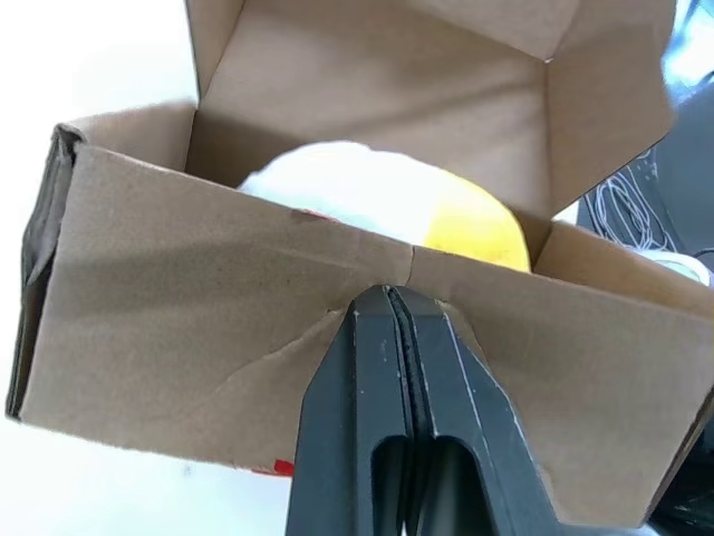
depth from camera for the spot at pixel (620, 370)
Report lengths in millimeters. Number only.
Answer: 105
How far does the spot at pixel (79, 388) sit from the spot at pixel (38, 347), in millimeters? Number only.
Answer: 12
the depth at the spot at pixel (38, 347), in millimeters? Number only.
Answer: 90
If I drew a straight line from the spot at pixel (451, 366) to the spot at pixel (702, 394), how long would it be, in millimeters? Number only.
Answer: 81
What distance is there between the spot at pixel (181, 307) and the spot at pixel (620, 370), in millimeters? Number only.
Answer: 103
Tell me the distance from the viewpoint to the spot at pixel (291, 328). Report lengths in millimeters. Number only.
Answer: 97
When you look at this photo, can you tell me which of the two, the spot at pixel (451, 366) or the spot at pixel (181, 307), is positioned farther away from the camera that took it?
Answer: spot at pixel (181, 307)
